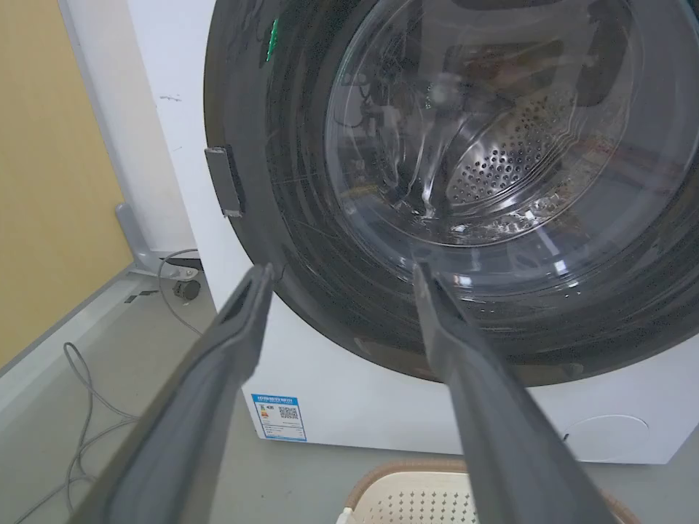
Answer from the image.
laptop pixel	Not in view
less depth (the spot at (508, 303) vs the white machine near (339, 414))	The spot at (508, 303)
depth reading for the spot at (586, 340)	34.2 cm
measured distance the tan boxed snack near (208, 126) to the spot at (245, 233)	Not in this picture
